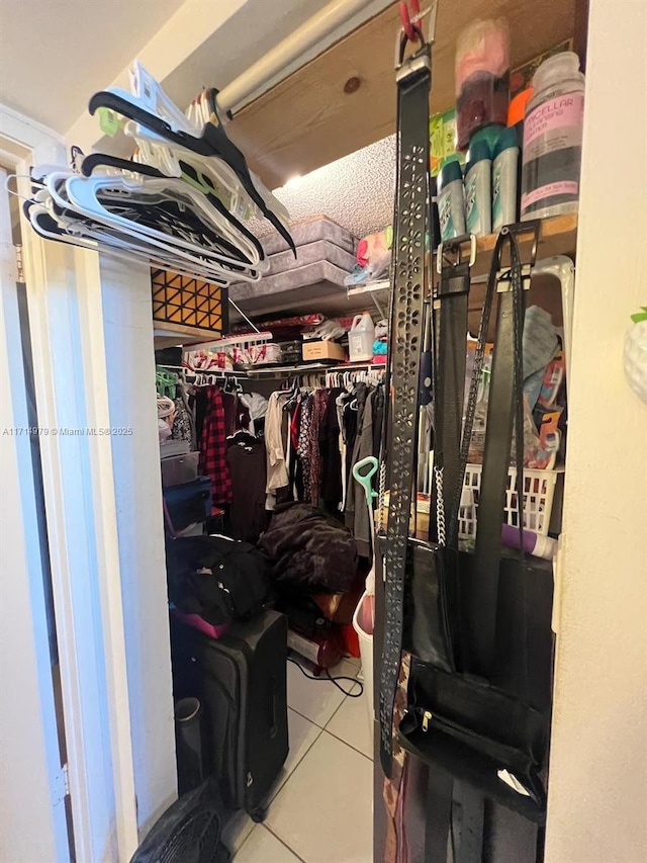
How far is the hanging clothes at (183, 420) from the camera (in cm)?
202.3
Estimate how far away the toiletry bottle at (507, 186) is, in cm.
50.0
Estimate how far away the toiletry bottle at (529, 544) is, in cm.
53.3
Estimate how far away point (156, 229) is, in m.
0.591
